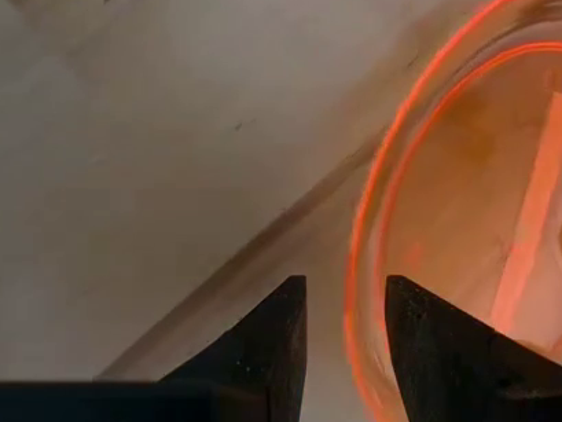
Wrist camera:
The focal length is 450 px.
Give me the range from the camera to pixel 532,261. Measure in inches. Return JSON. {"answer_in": 6.1}
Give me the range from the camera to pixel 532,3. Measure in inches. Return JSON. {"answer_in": 5.0}
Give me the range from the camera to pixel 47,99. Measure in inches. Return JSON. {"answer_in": 3.5}
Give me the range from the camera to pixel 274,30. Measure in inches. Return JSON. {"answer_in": 4.0}
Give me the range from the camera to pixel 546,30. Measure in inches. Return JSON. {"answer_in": 5.2}
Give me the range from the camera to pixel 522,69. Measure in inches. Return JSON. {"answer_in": 5.2}
